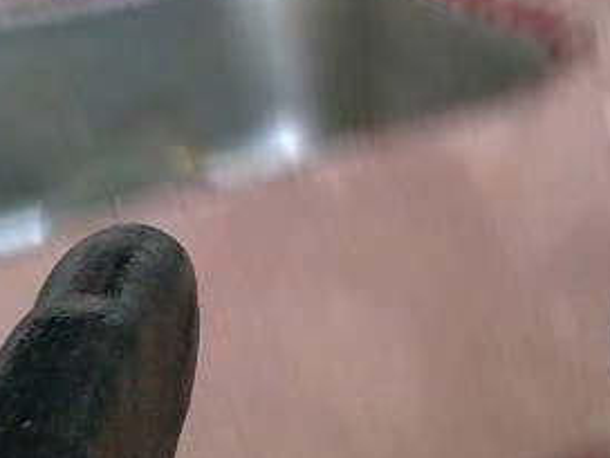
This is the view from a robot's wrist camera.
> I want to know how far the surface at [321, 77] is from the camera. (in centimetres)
The camera is 59.0 centimetres from the surface at [321, 77].
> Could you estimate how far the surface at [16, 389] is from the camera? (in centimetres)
The surface at [16, 389] sits about 7.0 centimetres away.
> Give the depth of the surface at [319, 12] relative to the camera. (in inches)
Somewhere near 22.5 inches.
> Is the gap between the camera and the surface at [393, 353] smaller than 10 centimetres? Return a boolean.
False
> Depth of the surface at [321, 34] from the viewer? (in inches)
About 22.7 inches.
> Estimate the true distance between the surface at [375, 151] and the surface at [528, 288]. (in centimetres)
I get 9.4 centimetres.
